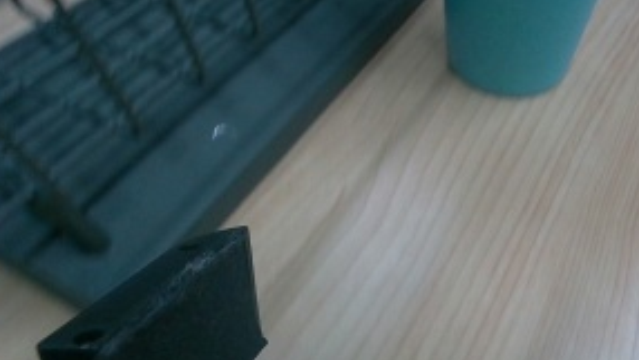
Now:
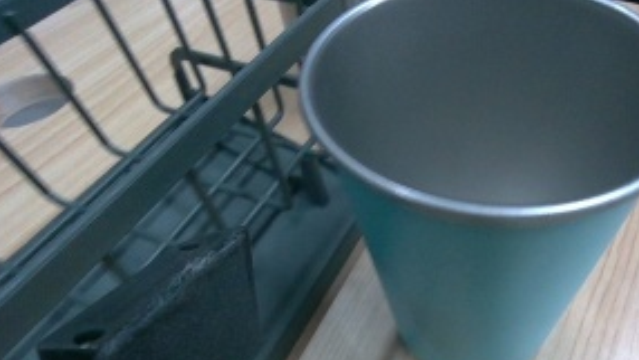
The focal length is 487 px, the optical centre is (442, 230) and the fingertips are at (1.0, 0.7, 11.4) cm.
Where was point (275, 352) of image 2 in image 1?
[345, 66]
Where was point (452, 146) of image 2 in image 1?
out of view
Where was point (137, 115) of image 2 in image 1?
out of view
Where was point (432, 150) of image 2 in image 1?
out of view
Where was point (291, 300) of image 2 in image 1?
[367, 25]
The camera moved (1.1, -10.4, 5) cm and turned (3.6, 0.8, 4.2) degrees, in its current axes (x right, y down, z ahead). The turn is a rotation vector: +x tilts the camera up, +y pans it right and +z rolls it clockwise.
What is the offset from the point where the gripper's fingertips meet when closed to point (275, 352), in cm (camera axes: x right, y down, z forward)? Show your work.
Match in image 1: (345, 66)
Lens distortion: small
With the camera's turn undone = (345, 66) rotated by (-3.6, -0.8, -4.2) degrees = (329, 107)
Disparity in y = 107 - 352 = -245 px
Pixels from centre = 107 - 230 = -123 px
Depth = (focal length × move down - pixels from centre × move ahead) / disparity = (487 × (-10.4) - (-123) × 5) / (-245) = (-5064.8 - (-615)) / (-245) = -4449.8 / (-245) = 18.2 cm
Right of the camera = (x - centre x) × depth / focal length = (275 - 442) × 18.2 / 487 = -6.2 cm
Down from the camera = (y - centre y) × depth / focal length = (352 - 230) × 18.2 / 487 = 4.6 cm
Offset = (right, down, depth) - fingertips = (-6.2, 4.6, 18.2) - (1.0, 0.7, 11.4) = (-7.2, 3.9, 6.8) cm
Between the fingers? no
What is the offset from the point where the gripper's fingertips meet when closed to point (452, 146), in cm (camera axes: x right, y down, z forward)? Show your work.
Match in image 1: out of view, so can't triangulate
Estimated depth ≈ 16.0 cm
Right of the camera = (x - centre x) × depth / focal length = (452 - 442) × 16.0 / 487 = 0.3 cm
Down from the camera = (y - centre y) × depth / focal length = (146 - 230) × 16.0 / 487 = -2.8 cm
Offset = (right, down, depth) - fingertips = (0.3, -2.8, 16.0) - (1.0, 0.7, 11.4) = (-0.7, -3.5, 4.6) cm
Between the fingers? no
